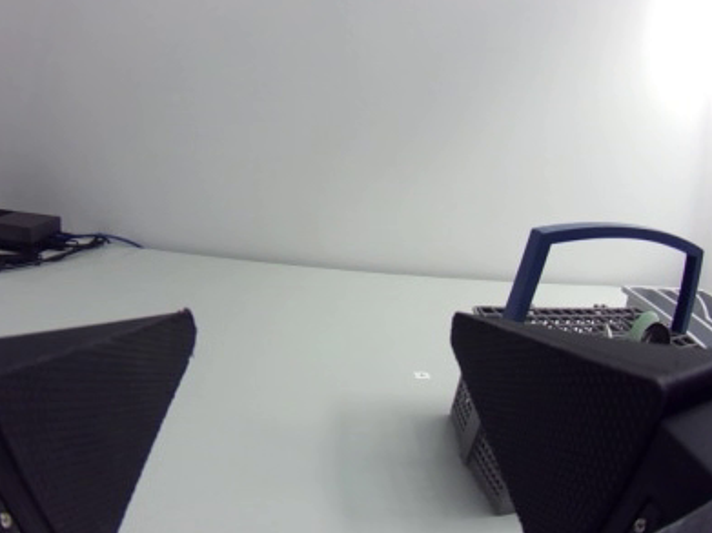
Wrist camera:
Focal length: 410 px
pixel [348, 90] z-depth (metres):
0.712
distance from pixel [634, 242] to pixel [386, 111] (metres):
0.719
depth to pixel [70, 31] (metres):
0.601
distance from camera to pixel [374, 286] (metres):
0.742
